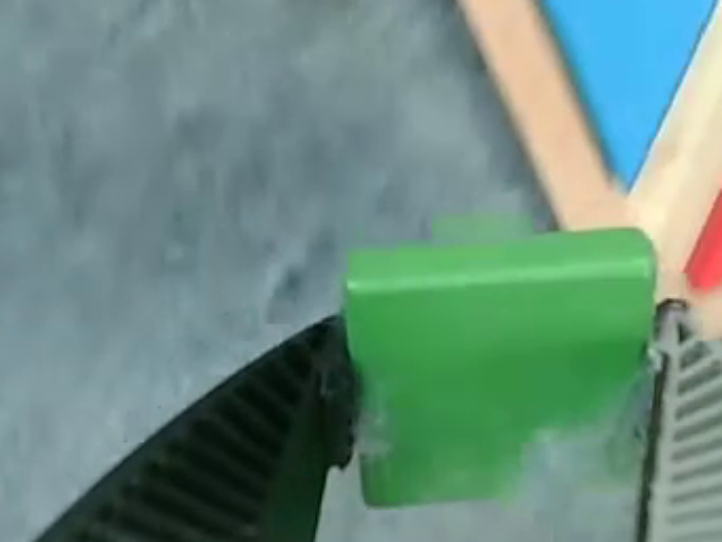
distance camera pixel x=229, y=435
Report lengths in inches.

roughly 4.2 in

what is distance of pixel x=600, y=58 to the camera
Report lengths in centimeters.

roughly 14.3 cm

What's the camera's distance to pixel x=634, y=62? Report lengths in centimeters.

roughly 14.3 cm

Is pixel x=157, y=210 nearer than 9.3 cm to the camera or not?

nope

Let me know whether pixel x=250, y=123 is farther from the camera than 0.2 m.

nope

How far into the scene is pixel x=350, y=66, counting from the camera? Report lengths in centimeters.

roughly 15.8 cm

